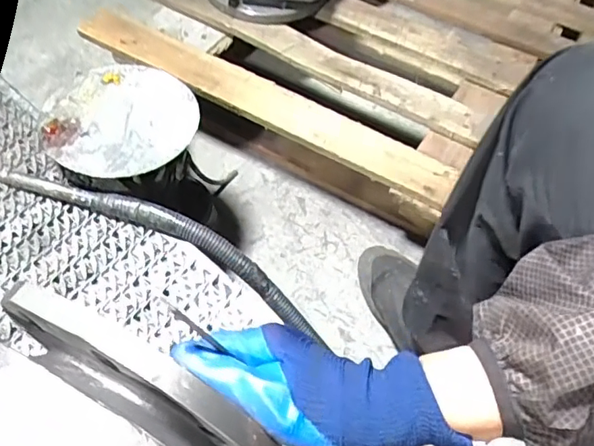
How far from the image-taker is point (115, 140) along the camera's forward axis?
1.879 feet

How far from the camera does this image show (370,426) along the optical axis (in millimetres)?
284

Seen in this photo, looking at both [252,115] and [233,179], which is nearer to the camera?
[252,115]

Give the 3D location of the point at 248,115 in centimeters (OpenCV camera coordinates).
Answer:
(-7.0, -15.2, 76.9)

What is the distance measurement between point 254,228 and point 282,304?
0.260m

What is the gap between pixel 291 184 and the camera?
86.8 cm

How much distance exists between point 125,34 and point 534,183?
0.658 meters

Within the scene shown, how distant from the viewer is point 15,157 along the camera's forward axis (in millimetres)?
607

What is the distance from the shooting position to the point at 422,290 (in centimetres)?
53.9

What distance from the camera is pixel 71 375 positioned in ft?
1.001

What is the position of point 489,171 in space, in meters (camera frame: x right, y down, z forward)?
(0.148, -0.040, 0.415)

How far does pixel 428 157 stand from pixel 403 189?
2.39 inches

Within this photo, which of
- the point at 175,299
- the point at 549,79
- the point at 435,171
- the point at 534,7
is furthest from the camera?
the point at 534,7

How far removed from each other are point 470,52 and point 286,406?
0.774 m

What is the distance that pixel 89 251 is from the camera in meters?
0.551

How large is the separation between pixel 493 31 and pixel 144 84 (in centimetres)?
63.6

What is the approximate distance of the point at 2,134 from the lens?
62.3 cm

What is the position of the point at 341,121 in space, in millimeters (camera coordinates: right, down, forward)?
(61, -141, 750)

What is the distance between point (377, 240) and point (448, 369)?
0.517 m

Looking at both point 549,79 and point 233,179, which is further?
point 233,179

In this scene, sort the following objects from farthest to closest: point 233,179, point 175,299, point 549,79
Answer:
1. point 233,179
2. point 175,299
3. point 549,79

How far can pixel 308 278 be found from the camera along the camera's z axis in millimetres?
776

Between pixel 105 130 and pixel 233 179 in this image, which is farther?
pixel 233 179
